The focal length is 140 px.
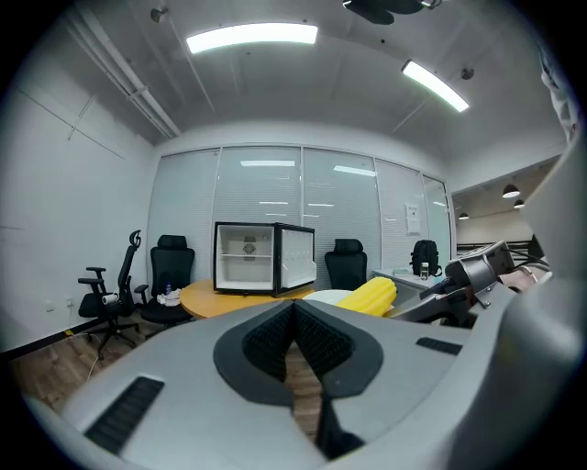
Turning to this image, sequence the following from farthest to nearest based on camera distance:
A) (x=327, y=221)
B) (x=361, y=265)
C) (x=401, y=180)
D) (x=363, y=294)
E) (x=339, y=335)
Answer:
1. (x=401, y=180)
2. (x=327, y=221)
3. (x=361, y=265)
4. (x=363, y=294)
5. (x=339, y=335)

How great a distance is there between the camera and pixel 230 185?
1537mm

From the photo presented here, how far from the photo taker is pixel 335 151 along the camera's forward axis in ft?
5.64

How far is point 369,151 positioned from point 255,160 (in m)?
1.67

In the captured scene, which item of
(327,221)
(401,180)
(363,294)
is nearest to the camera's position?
(363,294)

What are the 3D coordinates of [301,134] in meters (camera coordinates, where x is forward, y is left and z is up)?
(1.697, -0.112, 1.388)

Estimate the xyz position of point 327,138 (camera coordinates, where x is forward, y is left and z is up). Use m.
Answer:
(1.729, -0.497, 1.370)

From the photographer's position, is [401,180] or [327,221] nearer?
[327,221]

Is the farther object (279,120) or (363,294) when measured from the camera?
(279,120)

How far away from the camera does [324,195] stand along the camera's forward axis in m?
1.64

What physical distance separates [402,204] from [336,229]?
3.988ft

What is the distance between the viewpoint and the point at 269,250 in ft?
3.49

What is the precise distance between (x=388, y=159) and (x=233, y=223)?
2406 millimetres

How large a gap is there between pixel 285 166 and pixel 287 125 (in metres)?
0.72

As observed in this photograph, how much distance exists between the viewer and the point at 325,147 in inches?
66.96

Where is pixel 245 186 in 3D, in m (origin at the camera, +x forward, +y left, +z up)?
(1.553, 0.571, 0.555)

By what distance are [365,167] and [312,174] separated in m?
0.83

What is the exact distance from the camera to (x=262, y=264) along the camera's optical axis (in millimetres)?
1042

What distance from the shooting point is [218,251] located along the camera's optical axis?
828mm

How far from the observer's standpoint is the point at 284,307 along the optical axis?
0.09 m

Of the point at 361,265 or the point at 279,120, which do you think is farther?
the point at 279,120

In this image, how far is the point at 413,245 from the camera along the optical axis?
1.73m

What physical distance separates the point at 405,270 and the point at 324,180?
1.46 m
